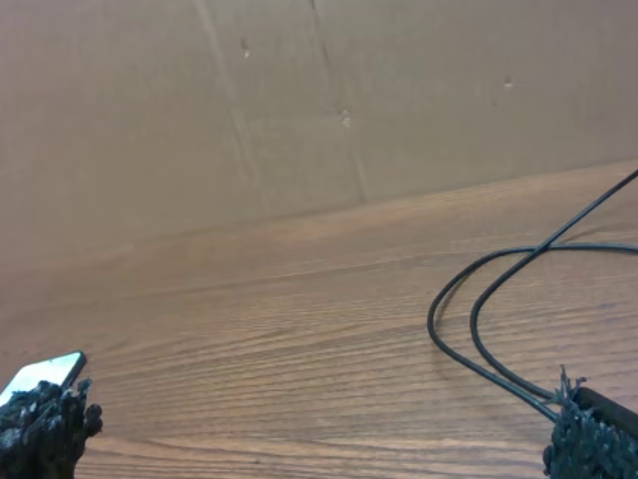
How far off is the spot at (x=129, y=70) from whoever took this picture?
63.2 centimeters
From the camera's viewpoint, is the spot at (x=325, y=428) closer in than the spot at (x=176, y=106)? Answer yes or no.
Yes
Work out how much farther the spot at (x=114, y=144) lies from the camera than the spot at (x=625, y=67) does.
19.1 centimeters
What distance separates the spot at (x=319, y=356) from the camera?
40.0 centimeters
